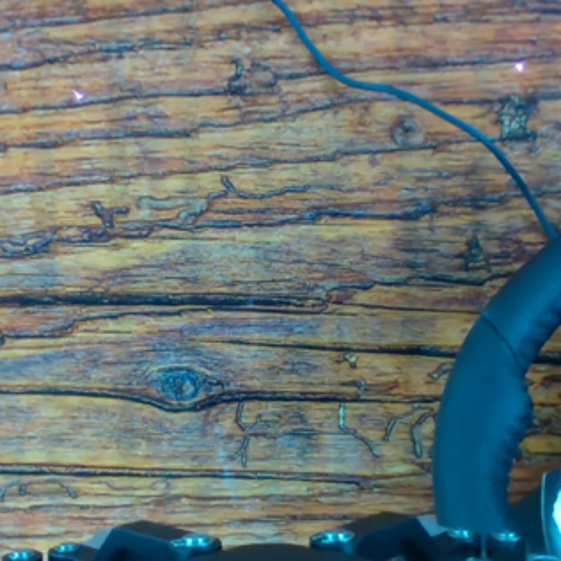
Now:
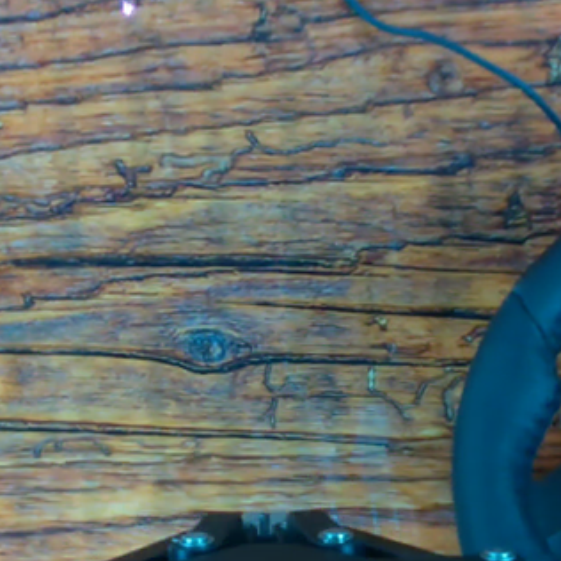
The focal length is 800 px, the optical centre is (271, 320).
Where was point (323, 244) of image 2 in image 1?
[295, 283]
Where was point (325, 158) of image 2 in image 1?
[297, 203]
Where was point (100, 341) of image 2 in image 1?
[71, 380]
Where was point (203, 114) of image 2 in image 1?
[180, 160]
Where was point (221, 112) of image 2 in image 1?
[197, 158]
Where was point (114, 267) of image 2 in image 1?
[88, 305]
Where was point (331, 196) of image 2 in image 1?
[302, 238]
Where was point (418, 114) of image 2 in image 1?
[383, 163]
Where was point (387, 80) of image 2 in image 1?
[355, 132]
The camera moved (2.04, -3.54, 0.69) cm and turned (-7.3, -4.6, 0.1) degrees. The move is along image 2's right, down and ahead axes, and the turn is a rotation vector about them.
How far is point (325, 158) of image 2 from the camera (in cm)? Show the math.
In image 1: (297, 203)
Lens distortion: small
With the camera's turn undone = (297, 203) rotated by (7.3, 4.6, -0.1) degrees = (363, 95)
Parallax in y = 95 - 158 = -63 px
Pixels from centre = 95 - 320 = -225 px
Depth = (focal length * move down - pixels from centre * move ahead) / parallax = (800 * (-3.54) - (-225) * 0.69) / (-63) = (-2832 - (-155.25)) / (-63) = -2676.75 / (-63) = 42.5 cm
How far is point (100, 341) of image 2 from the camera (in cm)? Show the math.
In image 1: (71, 380)
Lens distortion: small
With the camera's turn undone = (71, 380) rotated by (7.3, 4.6, -0.1) degrees = (138, 278)
Parallax in y = 278 - 341 = -63 px
Pixels from centre = 278 - 320 = -42 px
Depth = (focal length * move down - pixels from centre * move ahead) / parallax = (800 * (-3.54) - (-42) * 0.69) / (-63) = (-2832 - (-28.98)) / (-63) = -2803.02 / (-63) = 44.5 cm
